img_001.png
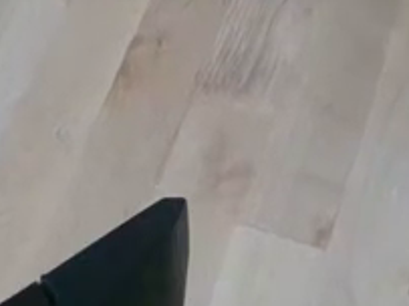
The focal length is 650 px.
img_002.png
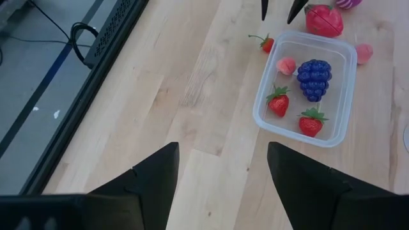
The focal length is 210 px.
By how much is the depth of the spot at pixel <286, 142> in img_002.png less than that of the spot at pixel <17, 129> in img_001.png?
5.5 centimeters
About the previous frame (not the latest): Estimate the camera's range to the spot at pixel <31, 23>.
39.8 centimeters
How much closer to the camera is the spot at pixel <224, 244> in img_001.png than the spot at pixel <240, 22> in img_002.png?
8.2 centimeters
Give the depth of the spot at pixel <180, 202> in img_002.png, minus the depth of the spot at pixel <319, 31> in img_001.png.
-5.5 centimeters
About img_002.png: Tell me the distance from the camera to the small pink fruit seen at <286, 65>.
34.1 centimeters
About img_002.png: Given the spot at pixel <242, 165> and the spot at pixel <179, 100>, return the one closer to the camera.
the spot at pixel <242, 165>
